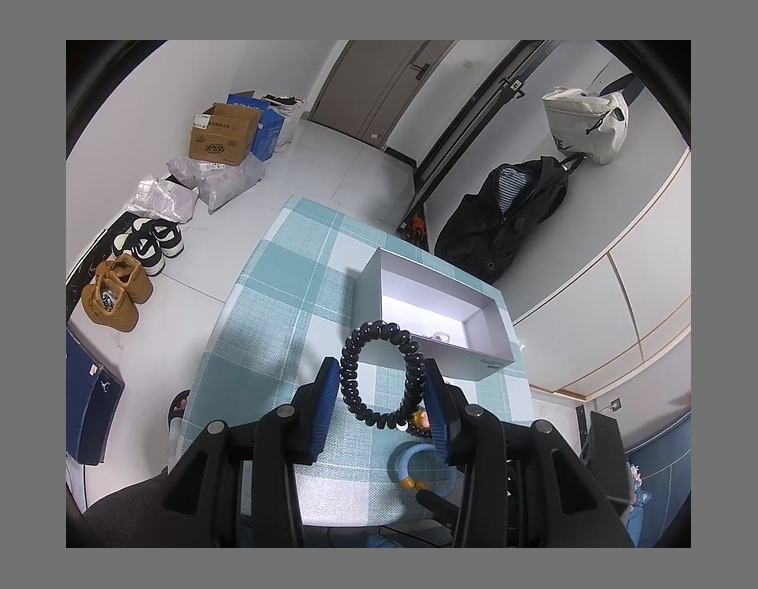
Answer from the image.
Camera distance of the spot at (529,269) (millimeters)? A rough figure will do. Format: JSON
{"result_mm": 542}
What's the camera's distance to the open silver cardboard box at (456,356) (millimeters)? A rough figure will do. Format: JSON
{"result_mm": 222}
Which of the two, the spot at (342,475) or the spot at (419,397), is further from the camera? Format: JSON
{"result": "spot at (342,475)"}
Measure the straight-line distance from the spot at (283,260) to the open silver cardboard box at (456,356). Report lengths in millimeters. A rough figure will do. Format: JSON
{"result_mm": 207}
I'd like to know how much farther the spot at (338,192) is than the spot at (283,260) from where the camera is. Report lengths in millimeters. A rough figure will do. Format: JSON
{"result_mm": 964}
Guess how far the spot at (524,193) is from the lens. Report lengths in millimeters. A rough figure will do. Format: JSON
{"result_mm": 475}
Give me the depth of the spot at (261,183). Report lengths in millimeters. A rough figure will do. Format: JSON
{"result_mm": 953}
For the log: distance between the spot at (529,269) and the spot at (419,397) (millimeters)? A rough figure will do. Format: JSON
{"result_mm": 592}
